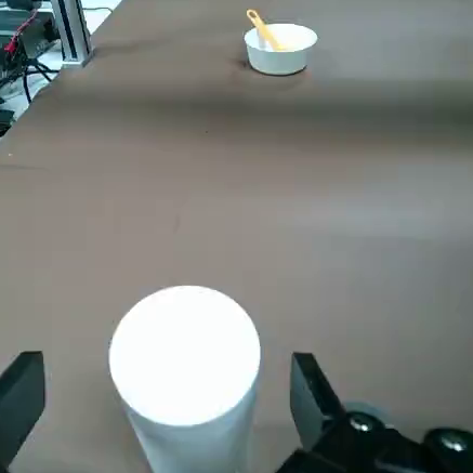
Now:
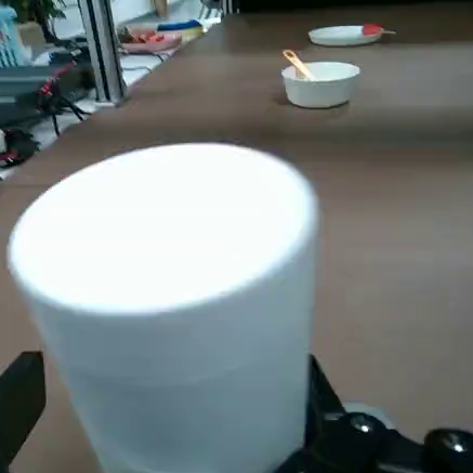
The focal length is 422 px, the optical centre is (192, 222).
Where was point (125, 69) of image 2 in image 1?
[86, 10]
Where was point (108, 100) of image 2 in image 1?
[75, 58]
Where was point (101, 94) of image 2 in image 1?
[67, 51]
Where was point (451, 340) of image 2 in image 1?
[358, 317]
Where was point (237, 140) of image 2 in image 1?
[202, 113]
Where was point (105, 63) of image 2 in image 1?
[69, 16]
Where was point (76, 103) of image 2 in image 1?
[41, 59]
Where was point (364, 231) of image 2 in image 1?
[306, 218]
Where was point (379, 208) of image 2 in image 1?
[320, 195]
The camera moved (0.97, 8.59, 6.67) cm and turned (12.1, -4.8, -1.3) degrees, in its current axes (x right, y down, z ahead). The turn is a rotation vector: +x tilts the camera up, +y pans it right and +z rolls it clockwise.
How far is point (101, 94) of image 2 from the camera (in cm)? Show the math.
In image 1: (67, 51)
Lens distortion: small
Without the rotation = (67, 51) rotated by (-12.1, 4.8, 1.3) degrees = (113, 148)
Disparity in y = 148 - 94 = 54 px
Pixels from centre = 148 - 222 = -74 px
Depth = (focal length * move down - pixels from centre * move ahead) / disparity = (422 * 8.59 - (-74) * 6.67) / 54 = (3624.98 - (-493.58)) / 54 = 4118.56 / 54 = 76.3 cm
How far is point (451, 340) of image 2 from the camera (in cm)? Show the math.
In image 1: (358, 317)
Lens distortion: small
Without the rotation = (358, 317) rotated by (-12.1, 4.8, 1.3) degrees = (412, 428)
Disparity in y = 428 - 340 = 88 px
Pixels from centre = 428 - 222 = 206 px
Depth = (focal length * move down - pixels from centre * move ahead) / disparity = (422 * 8.59 - 206 * 6.67) / 88 = (3624.98 - 1374.02) / 88 = 2250.96 / 88 = 25.6 cm
